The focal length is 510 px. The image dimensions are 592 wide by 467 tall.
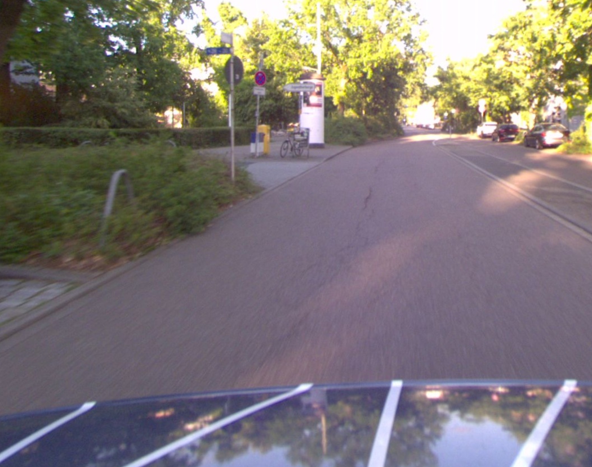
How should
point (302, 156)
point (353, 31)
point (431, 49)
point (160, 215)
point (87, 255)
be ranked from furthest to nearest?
point (353, 31) → point (431, 49) → point (302, 156) → point (160, 215) → point (87, 255)

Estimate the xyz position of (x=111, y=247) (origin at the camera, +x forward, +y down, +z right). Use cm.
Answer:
(704, 11, -216)

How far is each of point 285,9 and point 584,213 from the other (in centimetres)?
3275

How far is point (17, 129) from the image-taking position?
78.1 feet

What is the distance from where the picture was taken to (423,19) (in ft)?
131

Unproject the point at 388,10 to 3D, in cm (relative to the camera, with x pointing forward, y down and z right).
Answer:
(3505, -1621, 680)

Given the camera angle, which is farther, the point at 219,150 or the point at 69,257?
the point at 219,150

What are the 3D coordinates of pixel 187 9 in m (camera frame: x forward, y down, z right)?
(72.53, -31.67, -15.15)

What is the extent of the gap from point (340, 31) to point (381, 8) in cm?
398

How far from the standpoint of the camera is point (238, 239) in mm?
8089

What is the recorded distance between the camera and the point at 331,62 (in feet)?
133

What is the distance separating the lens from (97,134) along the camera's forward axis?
22.5 m

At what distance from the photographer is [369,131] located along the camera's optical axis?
45529 mm

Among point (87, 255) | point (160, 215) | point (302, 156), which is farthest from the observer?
point (302, 156)

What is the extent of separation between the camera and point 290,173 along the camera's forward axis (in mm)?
16895

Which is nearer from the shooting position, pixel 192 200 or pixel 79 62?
pixel 192 200

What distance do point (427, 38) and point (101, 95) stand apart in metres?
23.7

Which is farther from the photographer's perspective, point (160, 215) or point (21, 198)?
point (21, 198)

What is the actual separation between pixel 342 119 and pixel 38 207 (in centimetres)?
3162

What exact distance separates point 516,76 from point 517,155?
10861mm

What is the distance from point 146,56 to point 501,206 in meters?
34.0

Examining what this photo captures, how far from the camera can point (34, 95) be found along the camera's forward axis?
96.5ft

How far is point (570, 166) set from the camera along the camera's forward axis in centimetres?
1693
